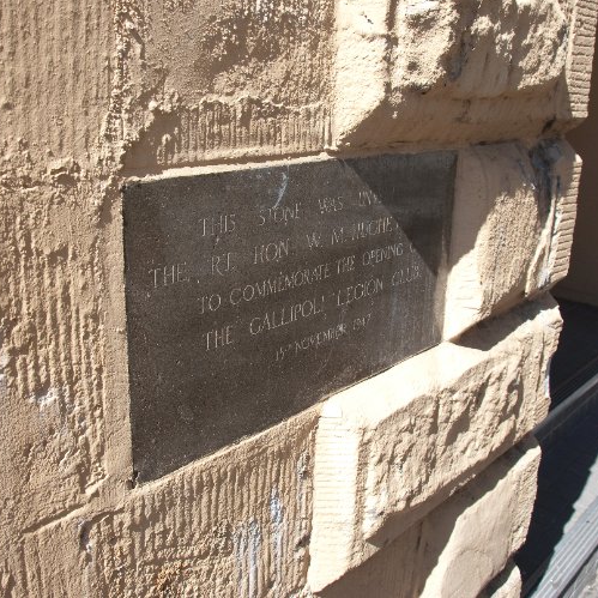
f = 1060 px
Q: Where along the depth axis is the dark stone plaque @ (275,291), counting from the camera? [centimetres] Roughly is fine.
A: It's about 153 cm away.
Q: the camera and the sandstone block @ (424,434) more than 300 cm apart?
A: No.
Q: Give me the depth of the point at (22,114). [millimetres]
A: 1201 mm or so.
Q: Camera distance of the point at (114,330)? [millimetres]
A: 1332 mm, roughly.
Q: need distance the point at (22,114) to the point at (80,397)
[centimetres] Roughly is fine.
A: The distance is about 36 cm.
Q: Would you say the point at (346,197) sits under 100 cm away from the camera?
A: No.
